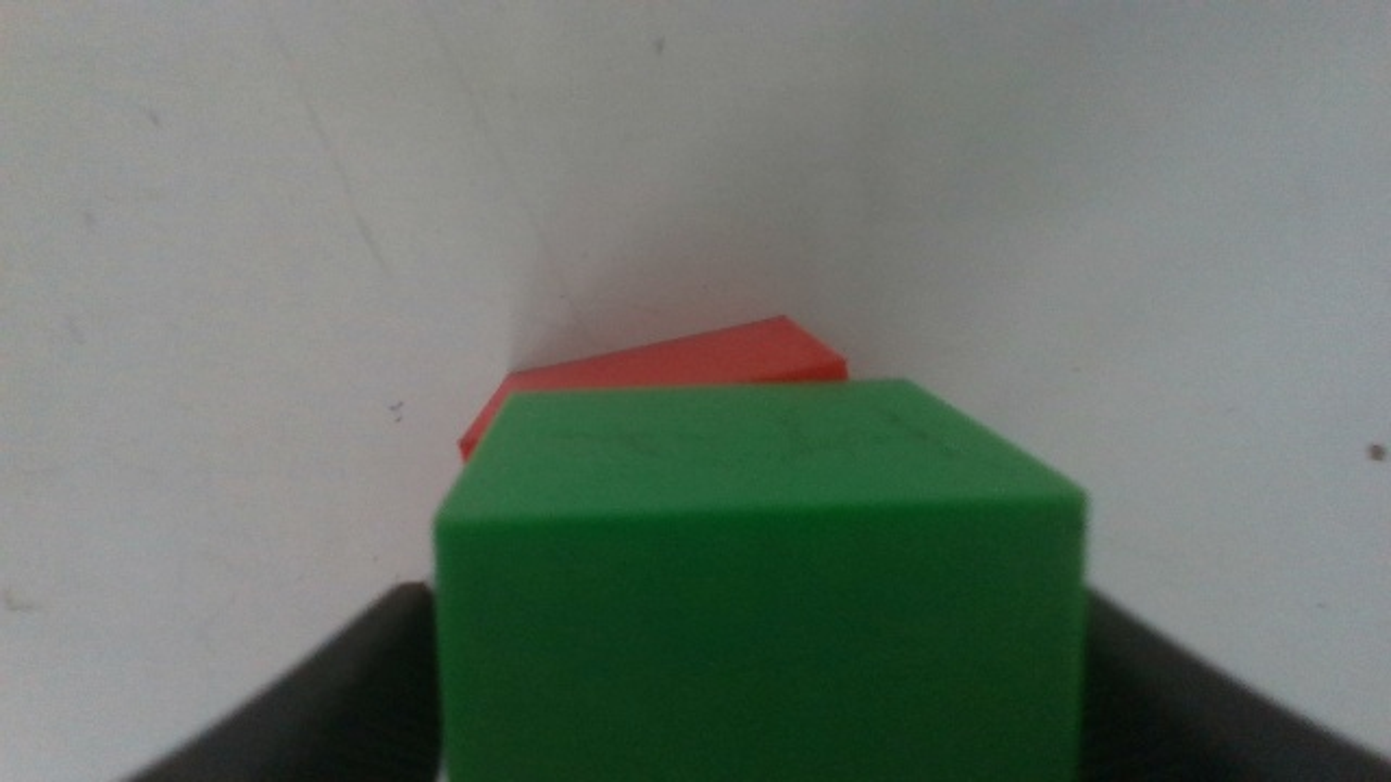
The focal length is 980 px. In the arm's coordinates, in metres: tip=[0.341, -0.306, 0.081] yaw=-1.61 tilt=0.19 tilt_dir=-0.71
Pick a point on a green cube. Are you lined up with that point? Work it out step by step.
Green cube: at (759, 587)
Going straight down, the gripper lands at: (727, 647)
Offset right in the image ≈ 0.000 m
Offset up in the image ≈ 0.018 m
Image right, in the arm's axes = (cos(yaw), sin(yaw)) = (cos(-1.61), sin(-1.61)) = (-0.039, -0.999)
Image up, in the arm's axes = (-sin(yaw), cos(yaw)) = (0.999, -0.039)
Move = offset right × image right + offset up × image up = 0.000 × (-0.039, -0.999) + 0.018 × (0.999, -0.039) = (0.018, -0.001) m
Goal = tip + move = (0.341, -0.306) + (0.018, -0.001) = (0.359, -0.307) m
Distance to move = √(0.018² + (-0.001)²) = 0.018 m
Lined up (within 0.02 m)? 0.018 < 0.02, so yes
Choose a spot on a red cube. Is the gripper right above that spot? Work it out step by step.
Red cube: at (650, 363)
Going straight down, the gripper lands at: (727, 647)
Offset right in the image ≈ -0.004 m
Offset up in the image ≈ 0.025 m
Image right, in the arm's axes = (cos(yaw), sin(yaw)) = (cos(-1.61), sin(-1.61)) = (-0.039, -0.999)
Image up, in the arm's axes = (-sin(yaw), cos(yaw)) = (0.999, -0.039)
Move = offset right × image right + offset up × image up = -0.004 × (-0.039, -0.999) + 0.025 × (0.999, -0.039) = (0.025, 0.003) m
Goal = tip + move = (0.341, -0.306) + (0.025, 0.003) = (0.366, -0.303) m
Distance to move = √(0.025² + 0.003²) = 0.025 m
Lined up (within 0.02 m)? 0.025 ≥ 0.02, so no
